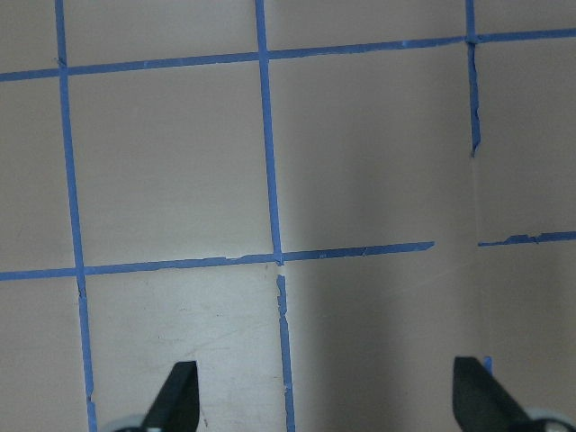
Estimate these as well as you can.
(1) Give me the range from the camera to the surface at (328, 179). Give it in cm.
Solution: 49.8 centimeters or so.
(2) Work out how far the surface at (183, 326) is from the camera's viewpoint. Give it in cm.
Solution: Depth: 50.5 centimeters.
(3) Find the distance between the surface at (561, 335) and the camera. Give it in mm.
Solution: Maybe 499 millimeters.
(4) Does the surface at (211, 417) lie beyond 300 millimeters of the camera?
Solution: Yes
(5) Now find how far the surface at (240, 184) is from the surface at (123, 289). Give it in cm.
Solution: Approximately 19.1 centimeters.
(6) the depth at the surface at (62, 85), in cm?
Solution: Roughly 49.9 centimeters.
